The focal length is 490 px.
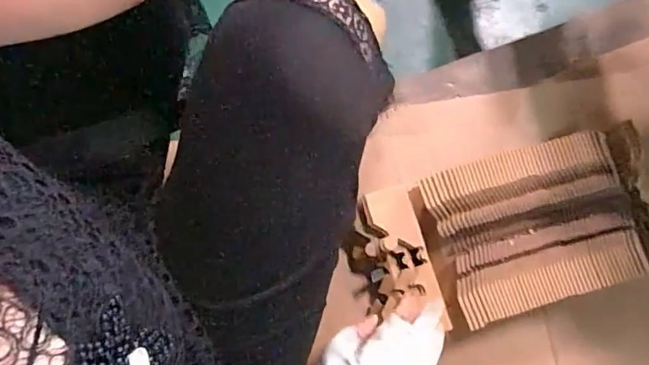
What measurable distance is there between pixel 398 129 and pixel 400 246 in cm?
15.4

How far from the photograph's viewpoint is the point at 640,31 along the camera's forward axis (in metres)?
0.636

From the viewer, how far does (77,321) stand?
20.0cm

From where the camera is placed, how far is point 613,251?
1.650ft

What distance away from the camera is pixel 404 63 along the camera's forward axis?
29.57 inches

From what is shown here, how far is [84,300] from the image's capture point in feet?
0.681

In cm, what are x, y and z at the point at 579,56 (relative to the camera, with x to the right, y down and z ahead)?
(33.4, -16.4, 62.8)

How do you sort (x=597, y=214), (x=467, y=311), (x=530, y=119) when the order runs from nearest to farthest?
1. (x=467, y=311)
2. (x=597, y=214)
3. (x=530, y=119)

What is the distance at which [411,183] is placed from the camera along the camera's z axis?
0.583 meters

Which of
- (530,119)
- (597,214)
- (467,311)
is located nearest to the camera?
(467,311)

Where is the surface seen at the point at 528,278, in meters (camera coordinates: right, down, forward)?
(0.211, 0.099, 0.495)

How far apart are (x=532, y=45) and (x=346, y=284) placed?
0.394 m

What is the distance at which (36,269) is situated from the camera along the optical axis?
0.203 metres

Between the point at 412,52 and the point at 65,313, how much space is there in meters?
0.661

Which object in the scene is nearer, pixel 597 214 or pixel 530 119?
pixel 597 214

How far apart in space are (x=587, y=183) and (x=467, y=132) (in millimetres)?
146

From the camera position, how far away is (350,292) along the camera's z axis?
55.3 cm

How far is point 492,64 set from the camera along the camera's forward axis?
0.627 metres

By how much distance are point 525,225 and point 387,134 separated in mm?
190

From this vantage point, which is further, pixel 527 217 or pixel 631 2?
pixel 631 2

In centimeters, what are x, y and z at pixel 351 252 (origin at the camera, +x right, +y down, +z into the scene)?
(3.2, 8.0, 55.6)

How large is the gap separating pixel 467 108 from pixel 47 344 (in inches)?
20.66

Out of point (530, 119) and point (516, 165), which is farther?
point (530, 119)
